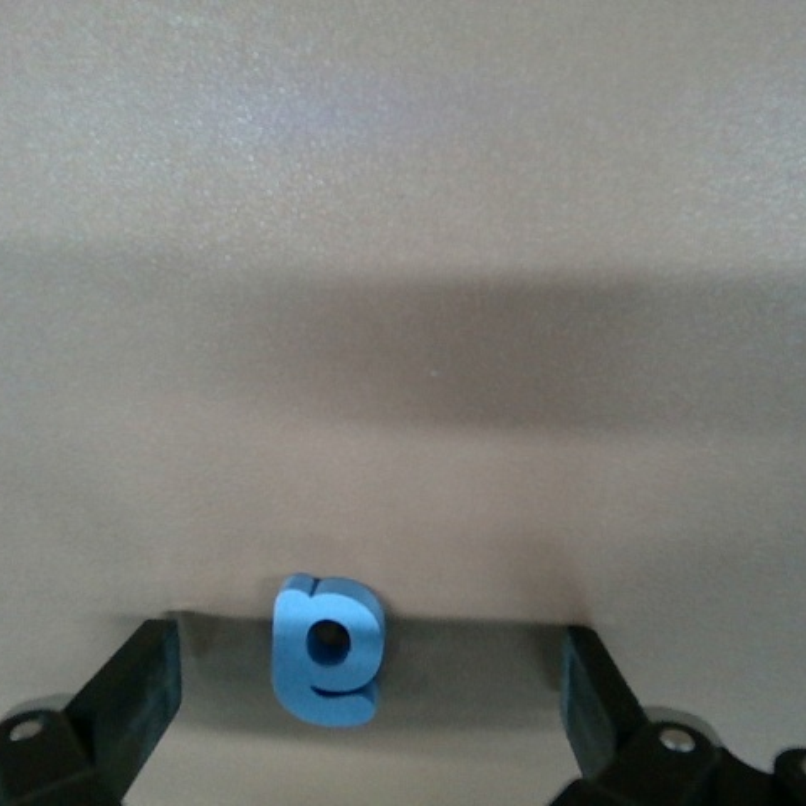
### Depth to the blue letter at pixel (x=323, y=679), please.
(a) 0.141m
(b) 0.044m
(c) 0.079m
(a) 0.141m

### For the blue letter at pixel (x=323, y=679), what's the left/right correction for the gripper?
left 0.009m

